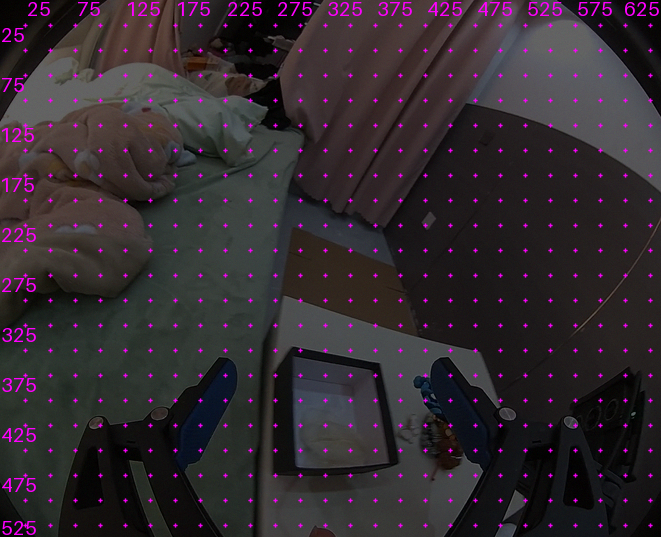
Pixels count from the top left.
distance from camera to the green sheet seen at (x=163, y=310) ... 241 mm
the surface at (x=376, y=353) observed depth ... 348 mm
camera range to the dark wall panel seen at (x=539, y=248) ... 683 mm
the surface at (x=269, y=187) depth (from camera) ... 604 mm
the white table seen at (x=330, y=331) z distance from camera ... 341 mm
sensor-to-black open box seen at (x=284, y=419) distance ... 179 mm
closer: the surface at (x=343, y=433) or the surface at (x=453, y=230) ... the surface at (x=343, y=433)
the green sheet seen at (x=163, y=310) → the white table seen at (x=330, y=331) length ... 216 mm
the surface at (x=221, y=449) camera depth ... 169 mm
